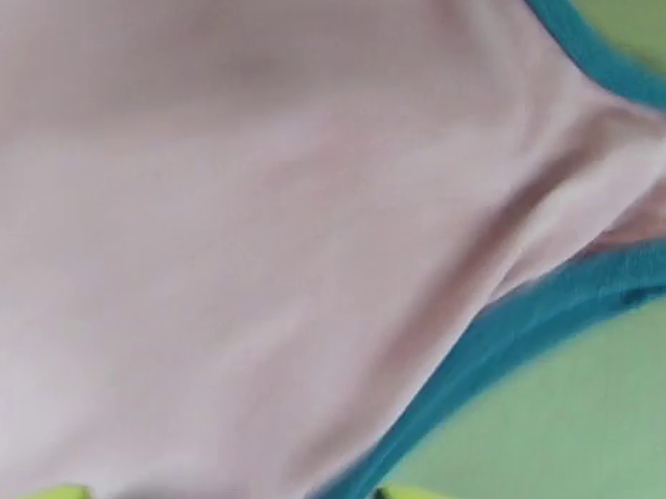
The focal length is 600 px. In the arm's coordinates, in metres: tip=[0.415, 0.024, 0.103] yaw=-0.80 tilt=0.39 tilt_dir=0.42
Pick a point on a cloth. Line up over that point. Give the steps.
Cloth: pixel (214, 114)
Spot straight below the gripper: (214, 326)
Error right in the picture ≈ 0.001 m
Error up in the picture ≈ 0.063 m
Picture right, in the arm's axes = (cos(yaw), sin(yaw)) = (cos(-0.80), sin(-0.80)) = (0.697, -0.717)
Picture up, in the arm's axes = (-sin(yaw), cos(yaw)) = (0.717, 0.697)
Move = error right × picture right + error up × picture up = 0.001 × (0.697, -0.717) + 0.063 × (0.717, 0.697) = (0.046, 0.043) m
New position = tip + move = (0.415, 0.024) + (0.046, 0.043) = (0.461, 0.067) m
Length of the move = √(0.046² + 0.043²) = 0.063 m
Already lined up (within 0.02 m)? 0.063 ≥ 0.02, so no
